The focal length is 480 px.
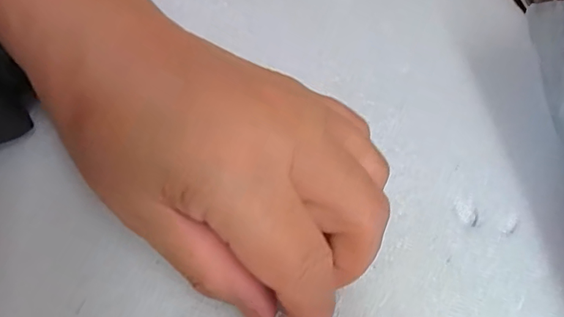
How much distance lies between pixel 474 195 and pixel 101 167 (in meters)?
0.150

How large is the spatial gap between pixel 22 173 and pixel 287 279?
0.136 metres

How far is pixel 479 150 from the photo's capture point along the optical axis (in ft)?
0.693

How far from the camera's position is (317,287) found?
0.146 meters

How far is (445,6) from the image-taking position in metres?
0.257

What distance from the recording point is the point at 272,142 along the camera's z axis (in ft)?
0.464

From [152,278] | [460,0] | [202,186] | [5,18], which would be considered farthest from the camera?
[460,0]

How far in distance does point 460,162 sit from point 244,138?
0.117 metres

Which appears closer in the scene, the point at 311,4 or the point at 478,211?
the point at 478,211

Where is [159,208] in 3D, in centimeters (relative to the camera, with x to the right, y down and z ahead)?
(-3.7, 1.5, 15.1)

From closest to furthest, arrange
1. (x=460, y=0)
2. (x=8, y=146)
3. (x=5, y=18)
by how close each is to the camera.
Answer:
(x=5, y=18), (x=8, y=146), (x=460, y=0)

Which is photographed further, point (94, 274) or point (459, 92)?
point (459, 92)

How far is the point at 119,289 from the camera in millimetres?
187

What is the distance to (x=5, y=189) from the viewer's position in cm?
20.8

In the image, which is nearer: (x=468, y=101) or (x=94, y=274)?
(x=94, y=274)

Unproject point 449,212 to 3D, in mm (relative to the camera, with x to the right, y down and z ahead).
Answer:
(72, 23, 203)

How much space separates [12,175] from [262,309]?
0.412 ft

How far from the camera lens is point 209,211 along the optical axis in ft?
0.452

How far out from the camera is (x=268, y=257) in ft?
0.454

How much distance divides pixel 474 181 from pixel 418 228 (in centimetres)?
3.4

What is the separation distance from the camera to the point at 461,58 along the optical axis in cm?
23.5

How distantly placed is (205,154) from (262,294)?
0.055m

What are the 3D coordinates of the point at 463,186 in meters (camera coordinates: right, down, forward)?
(0.080, 0.012, 0.207)
